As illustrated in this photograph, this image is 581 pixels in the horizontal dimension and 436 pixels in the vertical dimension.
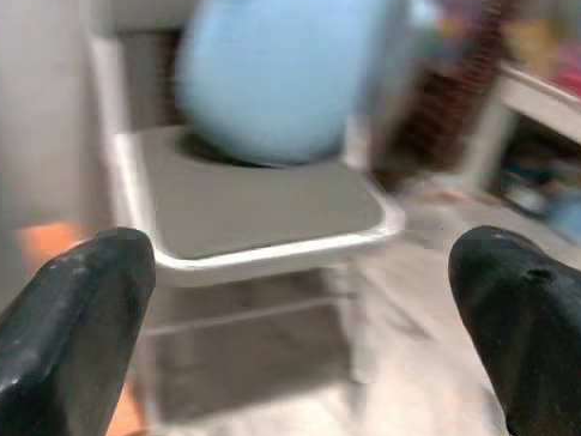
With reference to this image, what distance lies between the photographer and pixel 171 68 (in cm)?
81.6

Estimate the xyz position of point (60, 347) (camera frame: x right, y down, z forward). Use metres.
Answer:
(-0.029, 0.016, 0.060)

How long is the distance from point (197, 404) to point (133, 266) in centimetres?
86.3

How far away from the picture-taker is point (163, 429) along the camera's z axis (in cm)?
82.8

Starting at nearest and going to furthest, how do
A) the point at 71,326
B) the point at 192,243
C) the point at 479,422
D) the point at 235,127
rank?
the point at 71,326 → the point at 192,243 → the point at 235,127 → the point at 479,422

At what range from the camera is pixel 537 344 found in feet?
0.241

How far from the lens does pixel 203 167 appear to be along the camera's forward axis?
0.812 meters

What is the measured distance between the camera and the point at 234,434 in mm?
842

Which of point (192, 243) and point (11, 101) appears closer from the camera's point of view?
point (192, 243)

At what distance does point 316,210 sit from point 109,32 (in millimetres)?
418

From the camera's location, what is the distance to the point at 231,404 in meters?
0.883

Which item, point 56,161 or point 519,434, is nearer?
point 519,434

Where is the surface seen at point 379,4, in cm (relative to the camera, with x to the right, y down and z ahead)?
(14.6, -35.2, 81.3)

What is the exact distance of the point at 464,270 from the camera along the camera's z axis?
0.093m

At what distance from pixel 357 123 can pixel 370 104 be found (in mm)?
128

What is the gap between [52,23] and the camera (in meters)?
0.783

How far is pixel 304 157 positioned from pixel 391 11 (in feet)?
0.951

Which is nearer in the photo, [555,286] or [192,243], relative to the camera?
[555,286]

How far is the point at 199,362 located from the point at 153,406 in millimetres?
137

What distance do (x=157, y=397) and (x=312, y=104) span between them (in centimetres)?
58.7

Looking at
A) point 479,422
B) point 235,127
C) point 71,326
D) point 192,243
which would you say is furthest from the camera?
point 479,422

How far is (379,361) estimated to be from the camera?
101.0cm

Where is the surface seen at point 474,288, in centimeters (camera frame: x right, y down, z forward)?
(3.4, 1.3, 9.1)
